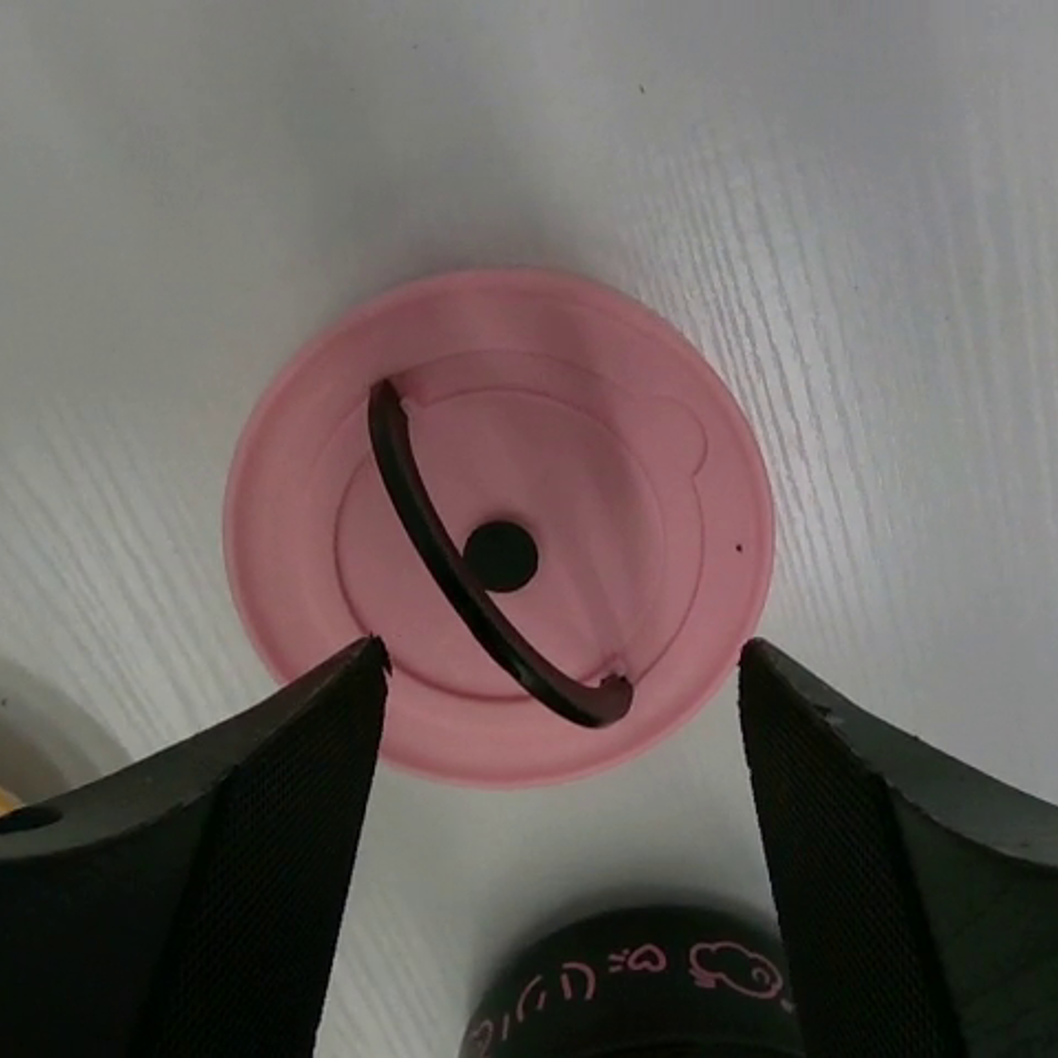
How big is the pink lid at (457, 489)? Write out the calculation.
Actual span ≈ 12.1 cm
Opposite edges: (290, 364), (718, 685)
Span in pixels = sqrt((718 - 290)^2 + (685 - 364)^2) = 535 px
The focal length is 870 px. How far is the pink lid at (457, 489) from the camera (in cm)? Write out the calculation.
Distance = focal length * actual span / span in pixels = 870 * 12.1 / 535 = 19.7 cm
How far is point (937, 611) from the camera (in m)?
0.222
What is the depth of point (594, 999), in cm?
21.7
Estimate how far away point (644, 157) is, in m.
0.182
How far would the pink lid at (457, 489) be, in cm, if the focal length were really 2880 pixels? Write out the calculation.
Distance = focal length * actual span / span in pixels = 2880 * 12.1 / 535 = 65.1 cm
